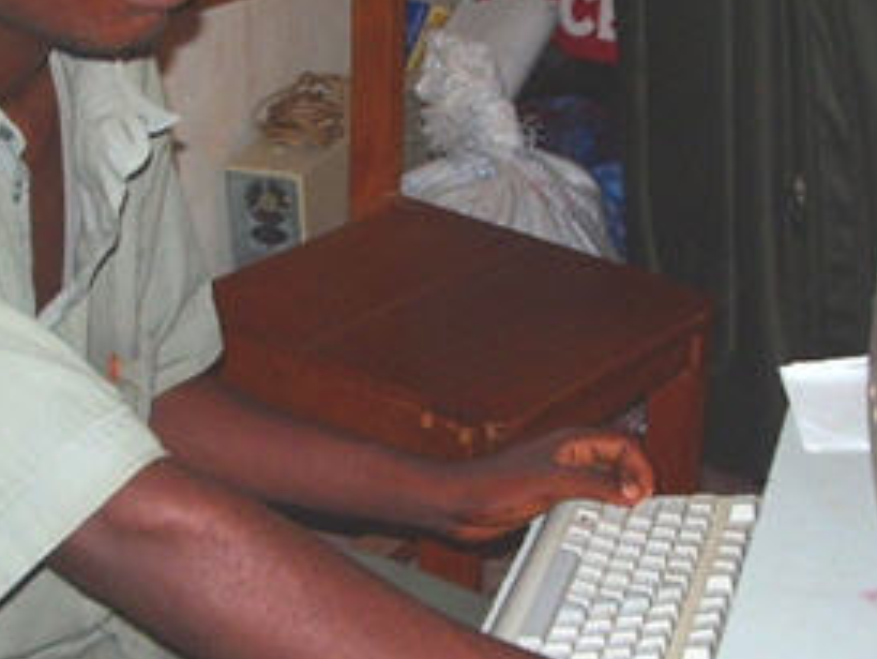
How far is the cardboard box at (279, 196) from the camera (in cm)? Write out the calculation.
Opposite edges: (253, 139), (253, 263)
Actual size ≈ 15.5 cm
Size in pixels = 263 − 139 = 124 px
Focal length ≈ 1940 px
Depth = focal length × actual size / size in pixels = 1940 × 15.5 / 124 = 242.5 cm
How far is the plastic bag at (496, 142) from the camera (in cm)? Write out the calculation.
Opposite edges: (402, 179), (616, 247)
Actual size ≈ 30.6 cm
Size in pixels = √((616 − 402)² + (247 − 179)²) = 225 px
Depth = focal length × actual size / size in pixels = 1940 × 30.6 / 225 = 263.8 cm
